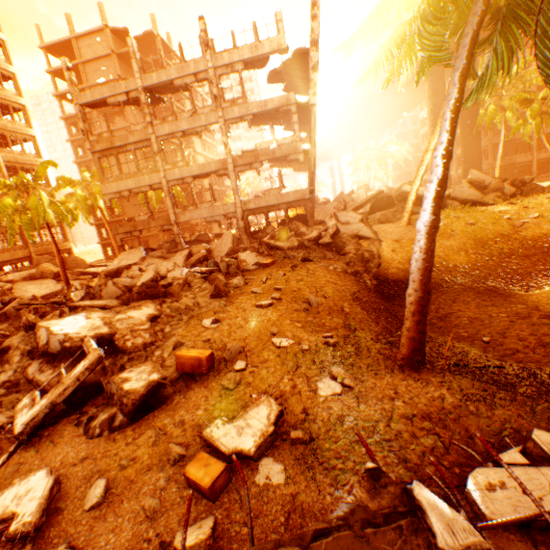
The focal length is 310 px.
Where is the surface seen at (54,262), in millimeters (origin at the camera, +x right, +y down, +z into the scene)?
(-19182, -1077, 26470)

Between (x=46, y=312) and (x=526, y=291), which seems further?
(x=526, y=291)

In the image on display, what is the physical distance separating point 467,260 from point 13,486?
17.3 meters

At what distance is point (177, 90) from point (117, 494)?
2503cm

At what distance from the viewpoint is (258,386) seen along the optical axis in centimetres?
569

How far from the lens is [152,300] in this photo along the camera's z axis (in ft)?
35.4

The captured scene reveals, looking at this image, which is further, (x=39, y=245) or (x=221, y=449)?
(x=39, y=245)

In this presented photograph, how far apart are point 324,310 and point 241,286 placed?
11.9ft

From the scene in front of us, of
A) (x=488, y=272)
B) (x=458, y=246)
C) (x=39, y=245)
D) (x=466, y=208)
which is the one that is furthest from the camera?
(x=39, y=245)

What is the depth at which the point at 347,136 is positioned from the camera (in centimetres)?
7277

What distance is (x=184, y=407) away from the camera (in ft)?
18.4

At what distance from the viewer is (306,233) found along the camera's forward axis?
52.0 feet

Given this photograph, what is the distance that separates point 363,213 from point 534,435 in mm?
22283

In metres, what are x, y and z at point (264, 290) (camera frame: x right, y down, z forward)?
(-0.36, 0.51, 10.05)

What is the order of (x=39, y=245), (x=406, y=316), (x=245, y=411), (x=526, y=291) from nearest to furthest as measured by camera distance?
(x=245, y=411) → (x=406, y=316) → (x=526, y=291) → (x=39, y=245)

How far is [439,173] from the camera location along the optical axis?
243 inches

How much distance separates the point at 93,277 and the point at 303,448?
2717 centimetres

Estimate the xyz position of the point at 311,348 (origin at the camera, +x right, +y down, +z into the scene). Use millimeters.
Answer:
(813, 1645, 6944)

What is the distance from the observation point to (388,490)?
7.53 ft

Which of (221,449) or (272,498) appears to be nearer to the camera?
(272,498)

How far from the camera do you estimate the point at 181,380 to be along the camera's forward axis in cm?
627

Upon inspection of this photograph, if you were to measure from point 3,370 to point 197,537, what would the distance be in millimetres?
8600

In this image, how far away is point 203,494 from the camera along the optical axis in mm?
3886
